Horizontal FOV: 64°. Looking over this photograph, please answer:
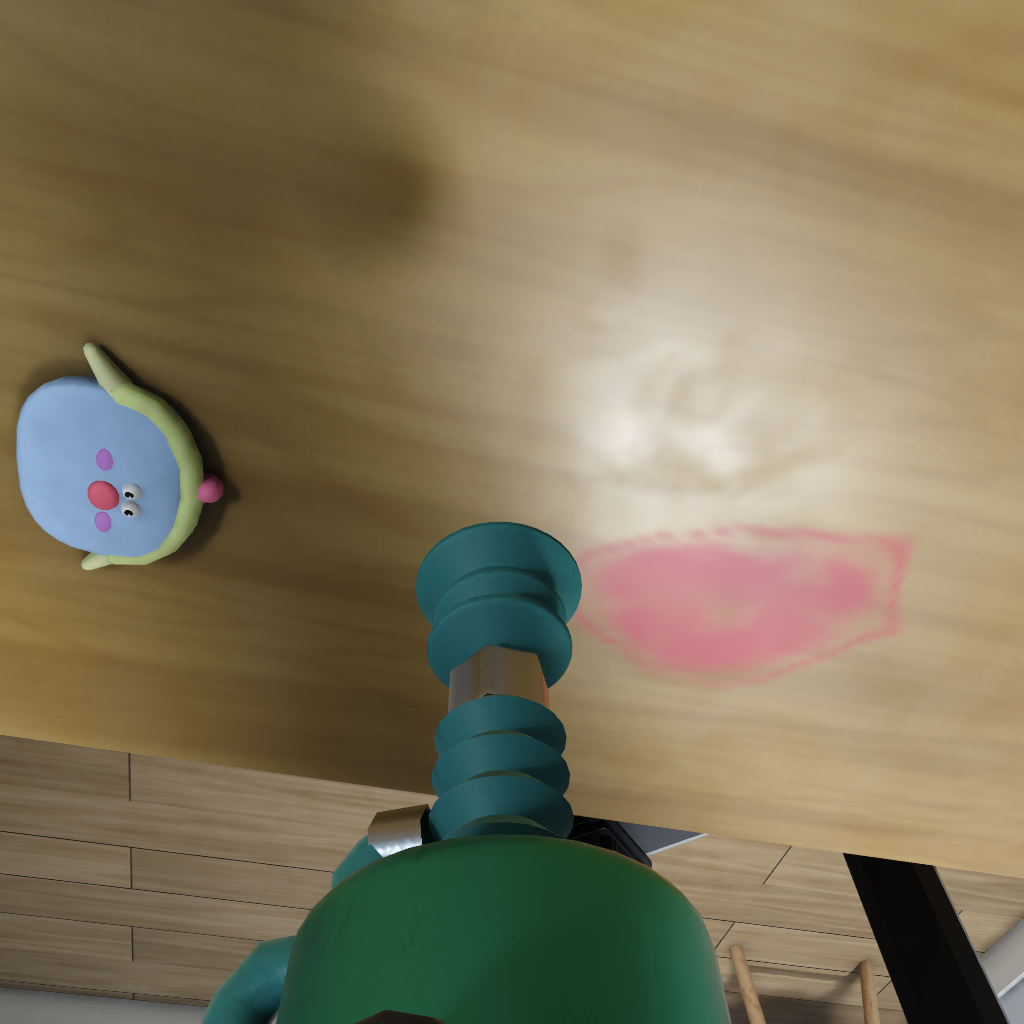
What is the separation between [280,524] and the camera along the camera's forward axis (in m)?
0.198

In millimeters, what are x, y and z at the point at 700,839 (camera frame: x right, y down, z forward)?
(352, 611, 1539)

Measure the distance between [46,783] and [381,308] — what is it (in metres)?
1.550

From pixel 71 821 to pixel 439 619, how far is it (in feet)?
5.446

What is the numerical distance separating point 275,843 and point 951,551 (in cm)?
154.7

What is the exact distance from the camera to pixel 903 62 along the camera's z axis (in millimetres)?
144

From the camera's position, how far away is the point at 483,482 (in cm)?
19.2

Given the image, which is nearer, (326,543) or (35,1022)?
(326,543)

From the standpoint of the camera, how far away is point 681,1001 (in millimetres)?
62

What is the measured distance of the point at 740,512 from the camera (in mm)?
198

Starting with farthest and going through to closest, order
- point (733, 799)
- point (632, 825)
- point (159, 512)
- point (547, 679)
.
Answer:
point (632, 825) > point (733, 799) > point (159, 512) > point (547, 679)

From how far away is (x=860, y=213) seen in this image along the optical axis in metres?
0.158

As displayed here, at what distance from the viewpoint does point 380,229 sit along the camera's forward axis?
0.159m

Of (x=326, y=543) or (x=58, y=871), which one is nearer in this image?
(x=326, y=543)

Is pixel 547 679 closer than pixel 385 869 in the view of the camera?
No

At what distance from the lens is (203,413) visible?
0.591ft

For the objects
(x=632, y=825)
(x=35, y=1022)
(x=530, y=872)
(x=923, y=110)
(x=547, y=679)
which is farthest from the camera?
(x=35, y=1022)

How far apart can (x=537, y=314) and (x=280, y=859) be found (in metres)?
1.608

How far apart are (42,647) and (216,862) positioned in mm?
1535

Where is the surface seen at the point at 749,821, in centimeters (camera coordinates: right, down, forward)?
(7.7, 10.1, 26.8)

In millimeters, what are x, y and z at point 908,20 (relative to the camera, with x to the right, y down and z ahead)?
(67, -84, 140)

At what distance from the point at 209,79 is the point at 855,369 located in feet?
0.453

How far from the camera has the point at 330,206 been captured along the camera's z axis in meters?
0.156
